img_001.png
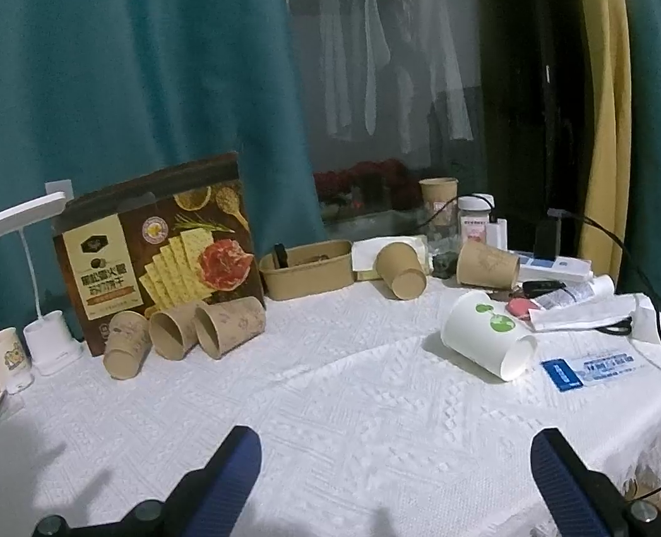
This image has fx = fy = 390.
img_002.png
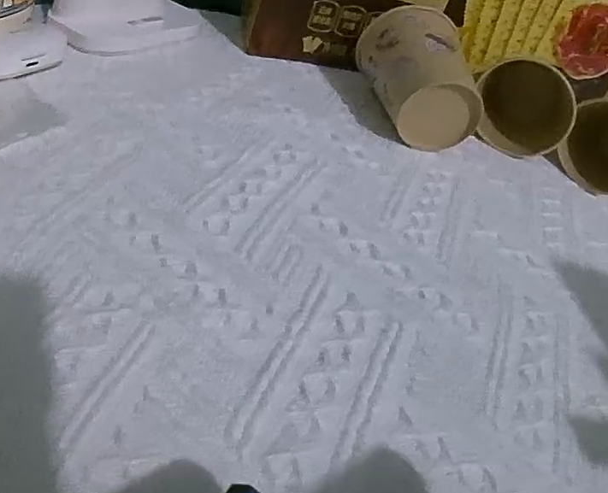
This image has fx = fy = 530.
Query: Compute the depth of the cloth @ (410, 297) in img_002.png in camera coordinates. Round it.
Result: Its depth is about 0.21 m.
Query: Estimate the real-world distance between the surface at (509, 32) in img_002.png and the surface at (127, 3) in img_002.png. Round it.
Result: Somewhere around 0.29 m.
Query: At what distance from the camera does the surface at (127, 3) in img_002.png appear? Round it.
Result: It's roughly 0.34 m from the lens.
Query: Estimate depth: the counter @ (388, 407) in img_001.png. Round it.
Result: Approximately 0.35 m.
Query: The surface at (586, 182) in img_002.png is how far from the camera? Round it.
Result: Approximately 0.36 m.
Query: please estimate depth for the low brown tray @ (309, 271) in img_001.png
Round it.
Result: Depth: 0.64 m.
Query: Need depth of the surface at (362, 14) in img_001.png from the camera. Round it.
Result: 1.18 m or so.
